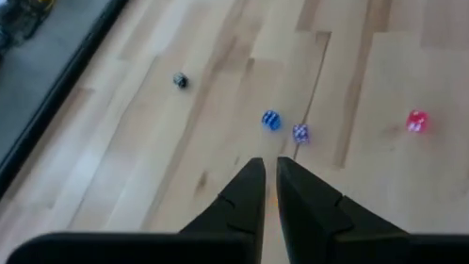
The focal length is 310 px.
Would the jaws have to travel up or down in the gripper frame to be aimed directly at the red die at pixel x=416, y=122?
down
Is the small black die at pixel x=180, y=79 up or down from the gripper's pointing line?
down
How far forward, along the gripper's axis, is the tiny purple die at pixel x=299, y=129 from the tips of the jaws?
~16.2 cm
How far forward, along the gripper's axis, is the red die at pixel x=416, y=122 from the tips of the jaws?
~13.8 cm
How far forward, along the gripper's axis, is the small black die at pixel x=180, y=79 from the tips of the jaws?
~26.1 cm
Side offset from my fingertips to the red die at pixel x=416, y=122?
13.3 cm to the right
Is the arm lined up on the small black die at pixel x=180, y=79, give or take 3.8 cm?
no
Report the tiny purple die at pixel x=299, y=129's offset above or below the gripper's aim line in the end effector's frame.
5.3 cm down
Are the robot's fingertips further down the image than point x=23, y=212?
no
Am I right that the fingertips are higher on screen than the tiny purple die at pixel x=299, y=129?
no
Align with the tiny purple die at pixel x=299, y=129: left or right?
right
